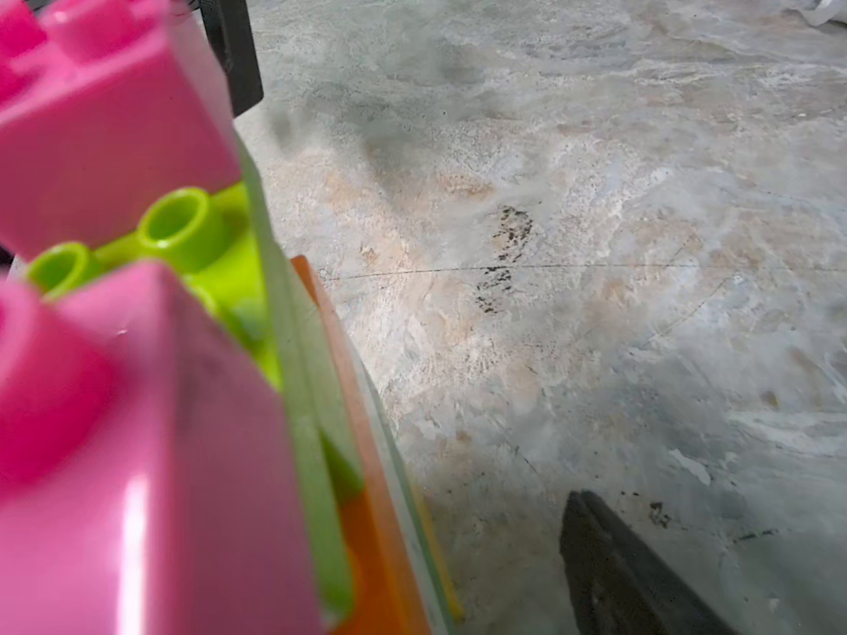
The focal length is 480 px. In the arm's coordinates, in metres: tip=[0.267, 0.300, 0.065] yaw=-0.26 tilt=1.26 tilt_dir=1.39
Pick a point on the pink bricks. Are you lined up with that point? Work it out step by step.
Pink bricks: at (85, 138)
Going straight down, the gripper lands at: (417, 594)
Error right in the image ~ -0.018 m
Error up in the image ~ 0.018 m
Image right, in the arm's axes = (cos(yaw), sin(yaw)) = (cos(-0.26), sin(-0.26)) = (0.966, -0.257)
Image up, in the arm's axes = (-sin(yaw), cos(yaw)) = (0.257, 0.966)
Move = error right * image right + error up * image up = -0.018 * (0.966, -0.257) + 0.018 * (0.257, 0.966) = (-0.013, 0.022) m
Target = tip + move = (0.267, 0.300) + (-0.013, 0.022) = (0.254, 0.322) m
Length of the move = sqrt((-0.013)**2 + 0.022**2) = 0.026 m
Lined up (within 0.02 m)? 0.026 >= 0.02, so no
